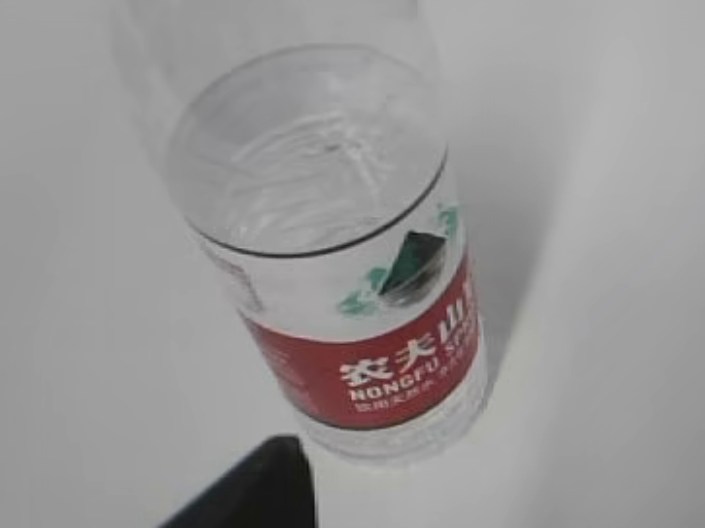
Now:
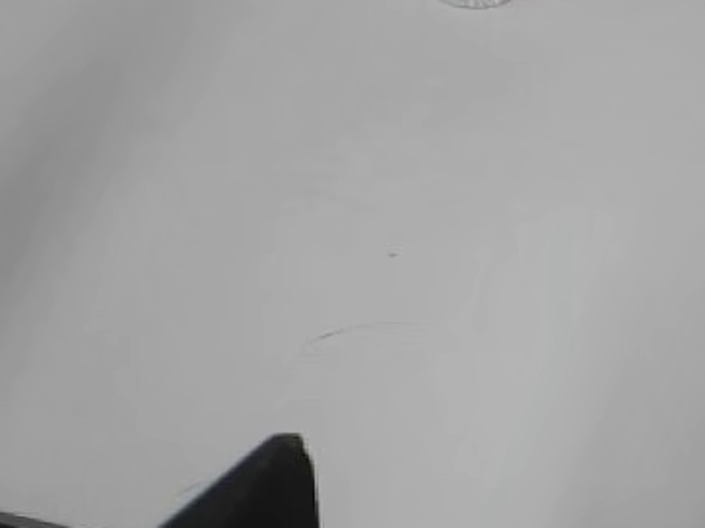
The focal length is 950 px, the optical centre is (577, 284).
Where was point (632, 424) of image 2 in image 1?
out of view
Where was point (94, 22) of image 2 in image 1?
out of view
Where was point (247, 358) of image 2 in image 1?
out of view
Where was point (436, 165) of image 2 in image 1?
out of view
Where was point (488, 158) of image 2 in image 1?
out of view
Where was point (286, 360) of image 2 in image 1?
out of view
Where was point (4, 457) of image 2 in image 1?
out of view
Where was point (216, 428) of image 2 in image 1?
out of view
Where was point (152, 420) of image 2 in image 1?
out of view
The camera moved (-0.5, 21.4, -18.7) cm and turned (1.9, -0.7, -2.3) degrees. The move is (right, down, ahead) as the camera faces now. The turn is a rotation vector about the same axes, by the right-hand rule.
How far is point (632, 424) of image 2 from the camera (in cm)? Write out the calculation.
Match in image 1: out of view, so can't triangulate
Depth by eye ≈ 36.1 cm
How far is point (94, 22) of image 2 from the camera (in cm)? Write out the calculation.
Match in image 1: out of view, so can't triangulate
Depth by eye ≈ 48.9 cm
